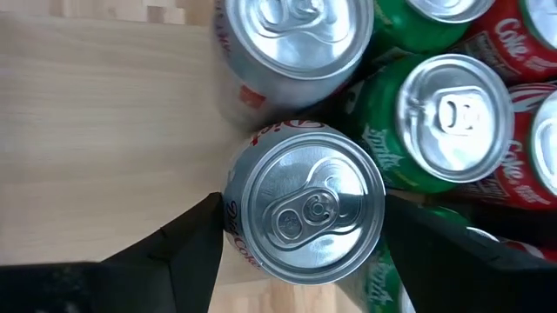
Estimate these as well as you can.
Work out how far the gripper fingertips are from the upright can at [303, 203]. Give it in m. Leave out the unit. 0.016
